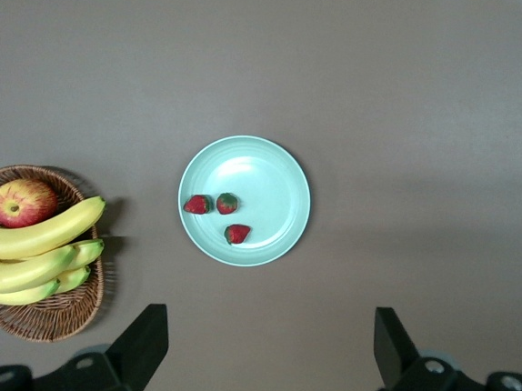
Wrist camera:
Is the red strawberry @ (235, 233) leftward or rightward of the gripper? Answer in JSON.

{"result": "left"}

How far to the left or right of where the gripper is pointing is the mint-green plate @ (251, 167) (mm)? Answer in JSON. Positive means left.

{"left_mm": 56}

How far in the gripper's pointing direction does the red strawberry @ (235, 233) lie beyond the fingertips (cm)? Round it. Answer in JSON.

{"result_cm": 37}

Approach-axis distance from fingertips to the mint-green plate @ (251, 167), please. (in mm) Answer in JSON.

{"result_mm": 389}

